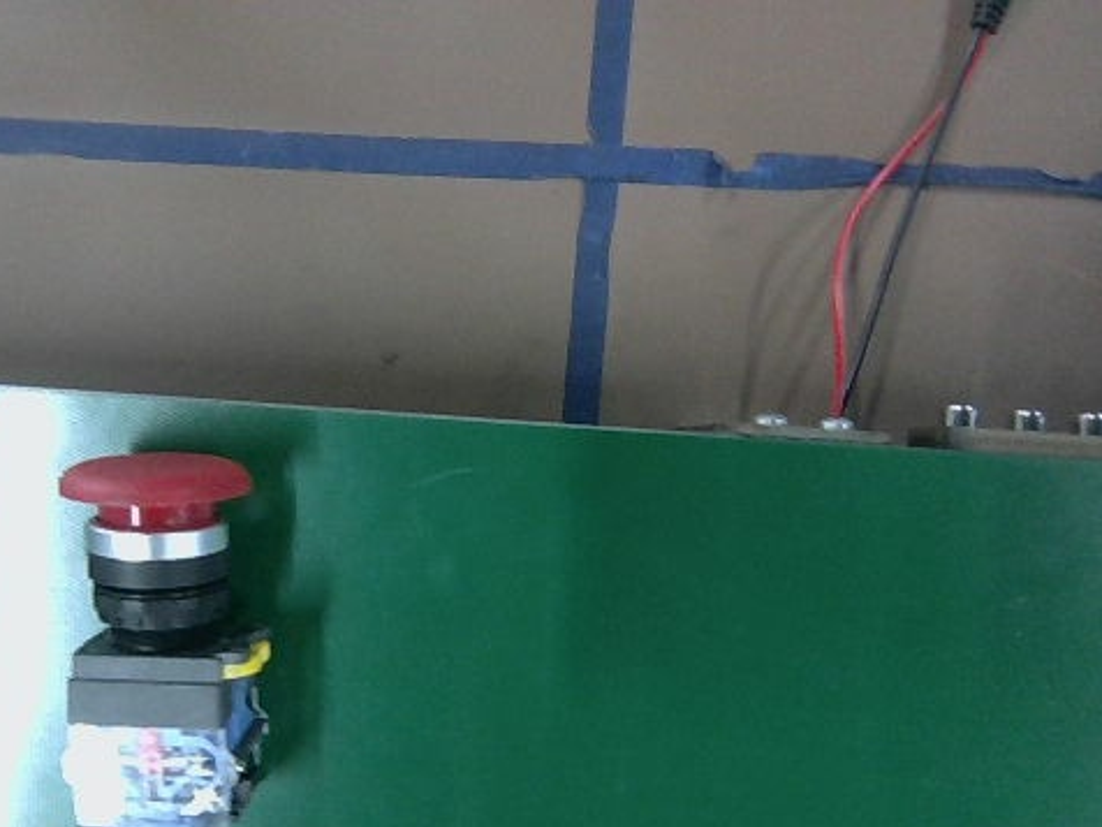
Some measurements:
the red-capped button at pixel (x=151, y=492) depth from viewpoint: 22 cm
